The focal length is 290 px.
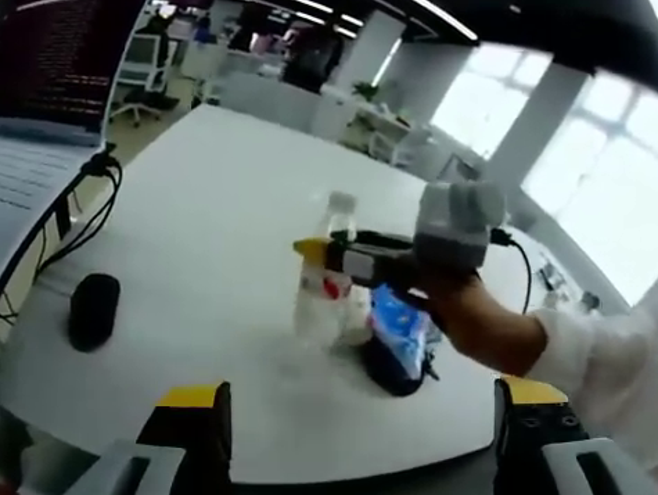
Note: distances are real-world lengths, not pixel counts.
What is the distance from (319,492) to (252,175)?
25.91 inches

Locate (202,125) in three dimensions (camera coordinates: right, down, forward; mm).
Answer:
(-415, -395, 836)

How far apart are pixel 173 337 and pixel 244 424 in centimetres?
13.1

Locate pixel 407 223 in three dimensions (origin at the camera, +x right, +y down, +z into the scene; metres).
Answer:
(0.234, -0.071, 0.851)

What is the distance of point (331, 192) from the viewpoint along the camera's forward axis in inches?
31.51

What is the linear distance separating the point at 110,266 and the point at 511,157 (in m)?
3.535

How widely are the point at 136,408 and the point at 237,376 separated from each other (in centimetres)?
12.7

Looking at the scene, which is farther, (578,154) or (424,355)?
(578,154)

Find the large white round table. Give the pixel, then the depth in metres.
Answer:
(200, 216), 0.493 metres

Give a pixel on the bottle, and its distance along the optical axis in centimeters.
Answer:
(322, 282), 30.6 centimeters

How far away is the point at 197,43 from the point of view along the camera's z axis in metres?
3.707

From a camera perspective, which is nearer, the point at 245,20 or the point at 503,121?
the point at 245,20

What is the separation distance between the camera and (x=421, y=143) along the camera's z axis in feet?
10.230

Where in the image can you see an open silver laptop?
(33, 99)

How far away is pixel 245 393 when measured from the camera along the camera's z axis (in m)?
0.291

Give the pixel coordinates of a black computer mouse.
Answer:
[94,308]

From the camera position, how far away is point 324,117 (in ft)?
10.064

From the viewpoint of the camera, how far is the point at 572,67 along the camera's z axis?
194.3 cm

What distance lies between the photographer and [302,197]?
0.701m

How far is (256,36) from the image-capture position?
103.52 inches

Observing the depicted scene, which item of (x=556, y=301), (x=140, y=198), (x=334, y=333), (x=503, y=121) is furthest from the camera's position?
(x=503, y=121)
